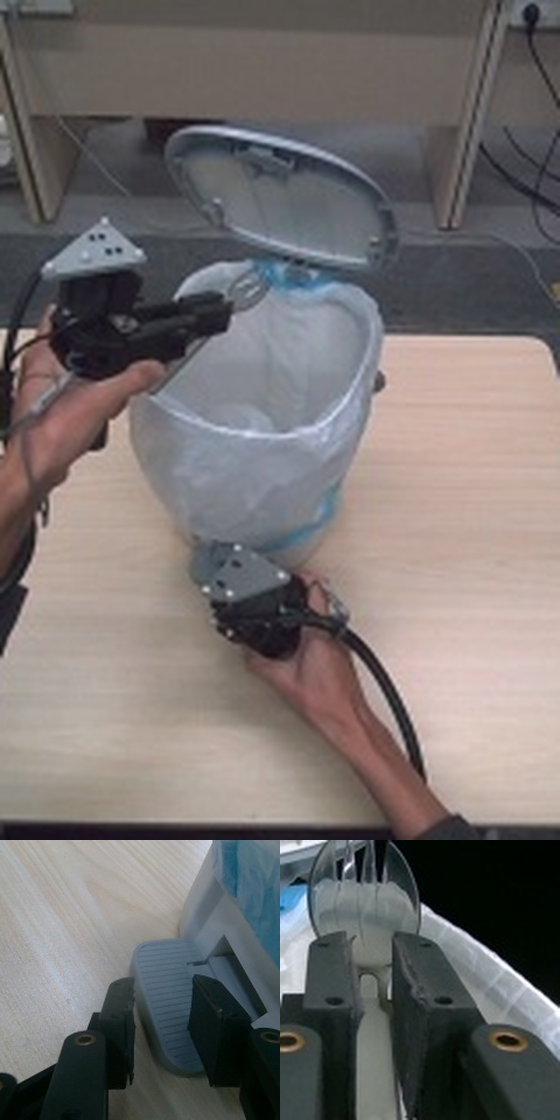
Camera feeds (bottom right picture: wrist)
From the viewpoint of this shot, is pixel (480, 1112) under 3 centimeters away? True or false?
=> false
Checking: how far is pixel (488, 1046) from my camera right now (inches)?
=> 2.9 inches
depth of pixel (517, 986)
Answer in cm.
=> 21.7 centimeters
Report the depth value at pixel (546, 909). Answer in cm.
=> 65.1 centimeters
